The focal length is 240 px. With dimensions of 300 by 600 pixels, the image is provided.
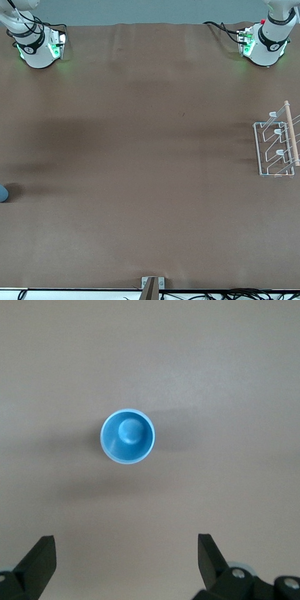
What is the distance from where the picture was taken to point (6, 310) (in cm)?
41.9

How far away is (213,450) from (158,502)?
0.480 ft

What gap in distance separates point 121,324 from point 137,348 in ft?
0.163

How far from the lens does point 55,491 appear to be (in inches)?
18.58

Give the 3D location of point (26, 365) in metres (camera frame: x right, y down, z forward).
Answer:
(-0.226, -0.155, 0.434)

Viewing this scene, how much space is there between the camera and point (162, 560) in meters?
0.497

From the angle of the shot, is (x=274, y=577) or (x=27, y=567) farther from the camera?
(x=274, y=577)

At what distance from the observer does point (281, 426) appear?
18.00 inches

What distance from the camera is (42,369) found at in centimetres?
43.6

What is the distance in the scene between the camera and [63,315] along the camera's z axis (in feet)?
1.384

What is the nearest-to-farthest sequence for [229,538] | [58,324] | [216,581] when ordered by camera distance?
[216,581]
[58,324]
[229,538]

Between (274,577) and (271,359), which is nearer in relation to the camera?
(271,359)

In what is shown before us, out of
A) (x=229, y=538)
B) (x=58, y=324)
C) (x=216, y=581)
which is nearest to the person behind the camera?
(x=216, y=581)

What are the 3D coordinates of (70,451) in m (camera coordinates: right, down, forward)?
(-0.152, 0.002, 0.460)

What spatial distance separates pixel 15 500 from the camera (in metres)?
0.474

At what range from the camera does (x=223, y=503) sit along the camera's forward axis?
47.9 cm

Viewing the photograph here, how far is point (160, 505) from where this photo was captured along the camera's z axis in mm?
478

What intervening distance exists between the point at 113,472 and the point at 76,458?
0.075m

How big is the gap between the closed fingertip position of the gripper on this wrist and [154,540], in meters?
0.350

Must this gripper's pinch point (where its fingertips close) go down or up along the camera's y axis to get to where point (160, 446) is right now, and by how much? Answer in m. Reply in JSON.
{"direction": "up", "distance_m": 0.067}

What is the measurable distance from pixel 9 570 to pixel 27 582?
49.0 centimetres

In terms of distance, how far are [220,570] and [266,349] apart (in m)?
0.435

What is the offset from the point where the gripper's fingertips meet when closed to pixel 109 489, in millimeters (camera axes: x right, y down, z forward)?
(-65, 17, 309)

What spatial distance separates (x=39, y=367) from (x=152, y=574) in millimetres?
466

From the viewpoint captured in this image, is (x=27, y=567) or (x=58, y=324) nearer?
(x=27, y=567)

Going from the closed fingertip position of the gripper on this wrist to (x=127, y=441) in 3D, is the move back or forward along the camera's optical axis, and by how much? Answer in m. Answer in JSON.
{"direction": "forward", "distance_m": 0.295}

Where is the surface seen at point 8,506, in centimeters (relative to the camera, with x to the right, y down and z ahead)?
(-28.7, 11.4, 47.6)
